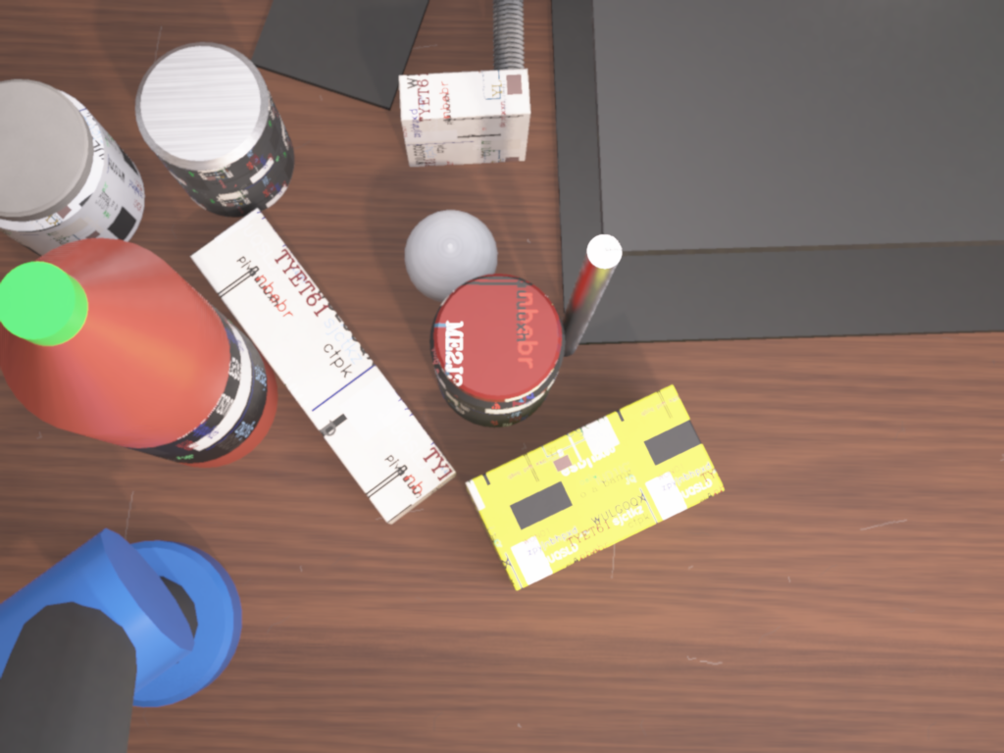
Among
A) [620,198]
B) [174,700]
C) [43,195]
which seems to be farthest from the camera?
[174,700]

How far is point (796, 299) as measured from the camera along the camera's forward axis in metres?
0.80

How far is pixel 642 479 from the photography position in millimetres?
708

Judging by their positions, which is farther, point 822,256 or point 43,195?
point 822,256

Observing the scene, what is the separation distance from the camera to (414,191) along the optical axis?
0.82m

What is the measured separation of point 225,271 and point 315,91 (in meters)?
0.14

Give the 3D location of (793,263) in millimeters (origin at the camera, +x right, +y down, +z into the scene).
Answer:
(183, -71, 803)

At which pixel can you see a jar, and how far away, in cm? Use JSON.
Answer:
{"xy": [496, 349], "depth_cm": 67.0}

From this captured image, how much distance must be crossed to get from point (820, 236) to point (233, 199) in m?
0.37

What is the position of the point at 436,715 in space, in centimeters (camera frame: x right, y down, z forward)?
(-3.9, 20.5, 77.2)

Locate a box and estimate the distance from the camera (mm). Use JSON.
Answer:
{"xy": [324, 366], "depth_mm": 763}

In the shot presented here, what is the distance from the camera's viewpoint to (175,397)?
1.864 feet

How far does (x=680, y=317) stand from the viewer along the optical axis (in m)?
0.80

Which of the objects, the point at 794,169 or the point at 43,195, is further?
the point at 43,195

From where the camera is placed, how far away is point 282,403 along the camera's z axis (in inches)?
31.33

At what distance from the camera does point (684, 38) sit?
0.56 m

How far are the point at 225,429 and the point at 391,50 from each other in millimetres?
283

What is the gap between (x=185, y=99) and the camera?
70.7 centimetres

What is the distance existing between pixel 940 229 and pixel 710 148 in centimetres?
10.6
